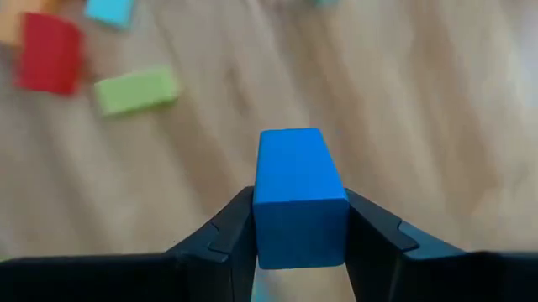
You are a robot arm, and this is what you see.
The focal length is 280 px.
Test: the blue block at [299, 196] width greater than 0.6 inches? Write 1 for yes and 0 for no.
=> 1
Can you tell how far the green block at [136, 91] is from the camera, in inches? Number only.
=> 9.3
Tell me how far into the scene the blue block at [299, 196] sits, measured from the camera. Report lengths in inches. Number only.
=> 3.2
